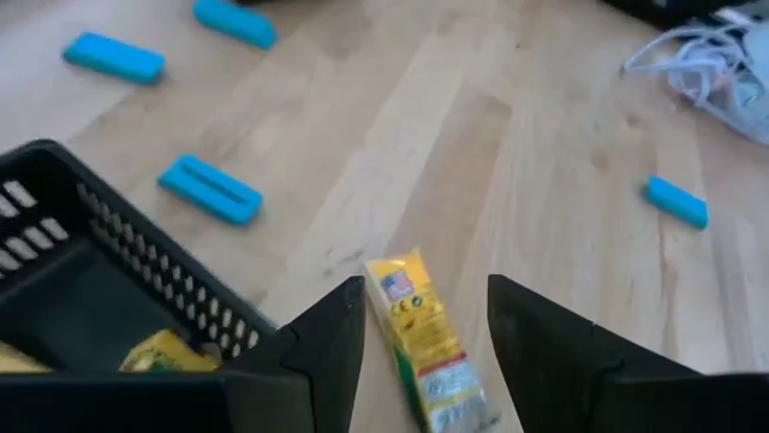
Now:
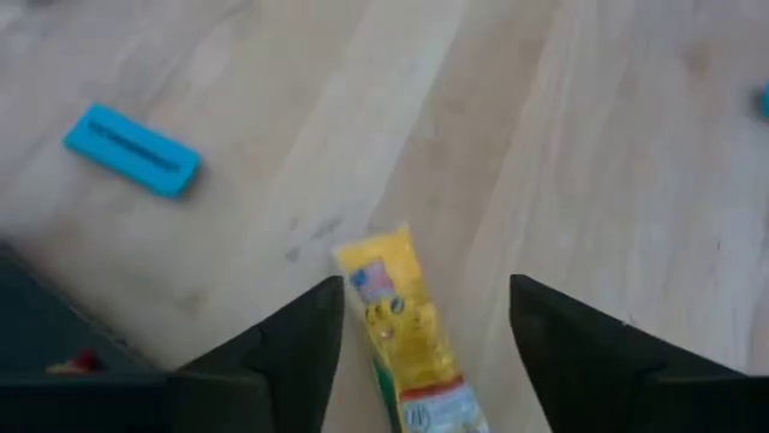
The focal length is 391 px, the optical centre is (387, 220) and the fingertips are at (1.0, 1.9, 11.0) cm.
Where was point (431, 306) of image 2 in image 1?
[441, 302]
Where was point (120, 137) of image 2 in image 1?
[204, 177]
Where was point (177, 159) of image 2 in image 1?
[246, 196]
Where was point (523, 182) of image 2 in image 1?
[494, 231]
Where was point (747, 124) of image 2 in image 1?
[638, 205]
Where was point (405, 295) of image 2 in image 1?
[422, 293]
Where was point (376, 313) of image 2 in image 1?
[400, 307]
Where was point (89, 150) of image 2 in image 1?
[179, 186]
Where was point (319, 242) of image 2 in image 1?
[347, 265]
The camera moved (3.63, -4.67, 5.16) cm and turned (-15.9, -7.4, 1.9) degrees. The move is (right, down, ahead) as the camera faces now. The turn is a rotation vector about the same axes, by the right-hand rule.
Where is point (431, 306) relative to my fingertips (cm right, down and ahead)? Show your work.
Same point in image 1: (441, 302)
Lens distortion: small
Corrected for the turn = (441, 302) rotated by (15.9, 7.4, -1.9) degrees = (493, 190)
Parallax in y = 190 - 306 = -116 px
Pixels from centre = 190 - 220 = -30 px
Depth = (focal length × move down - pixels from centre × move ahead) / parallax = (391 × (-4.67) - (-30) × 5.16) / (-116) = (-1825.97 - (-154.8)) / (-116) = -1671.17 / (-116) = 14.4 cm
Right of the camera = (x - centre x) × depth / focal length = (431 - 387) × 14.4 / 391 = 1.6 cm
Down from the camera = (y - centre y) × depth / focal length = (306 - 220) × 14.4 / 391 = 3.2 cm
Offset = (right, down, depth) - fingertips = (1.6, 3.2, 14.4) - (1.0, 1.9, 11.0) = (0.6, 1.3, 3.4) cm
Between the fingers? no
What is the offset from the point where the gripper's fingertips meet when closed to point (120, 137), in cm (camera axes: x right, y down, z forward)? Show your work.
Same point in image 1: (204, 177)
Lens distortion: small
Corrected for the turn = (204, 177) rotated by (15.9, 7.4, -1.9) degrees = (249, 72)
Parallax in x = 249 - 120 = 129 px
Pixels from centre = 249 - 387 = -138 px
Depth = (focal length × move right - pixels from centre × move ahead) / parallax = (391 × 3.63 - (-138) × 5.16) / 129 = (1419.33 - (-712.08)) / 129 = 2131.41 / 129 = 16.5 cm
Right of the camera ≈ -11.4 cm
Down from the camera ≈ -3.6 cm
Offset = (right, down, depth) - fingertips = (-11.4, -3.6, 16.5) - (1.0, 1.9, 11.0) = (-12.4, -5.5, 5.5) cm
Between the fingers? no
